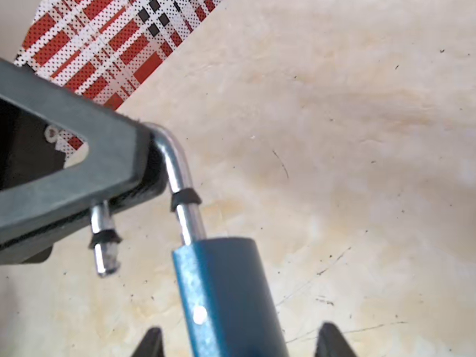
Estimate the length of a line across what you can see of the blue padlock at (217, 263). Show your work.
Actual size ≈ 2.0 cm
Opposite edges: (176, 273), (258, 255)
Size in the image = sqrt((258 - 176)^2 + (273 - 255)^2) = 84 px
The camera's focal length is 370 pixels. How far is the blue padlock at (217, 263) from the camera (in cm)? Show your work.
Distance = focal length * actual size / size in the image = 370 * 2.0 / 84 = 8.8 cm
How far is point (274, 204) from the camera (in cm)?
38.9
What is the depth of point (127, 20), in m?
0.72
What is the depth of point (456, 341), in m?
0.25
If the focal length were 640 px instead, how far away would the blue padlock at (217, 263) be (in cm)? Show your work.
Distance = focal length * actual size / size in the image = 640 * 2.0 / 84 = 15.2 cm
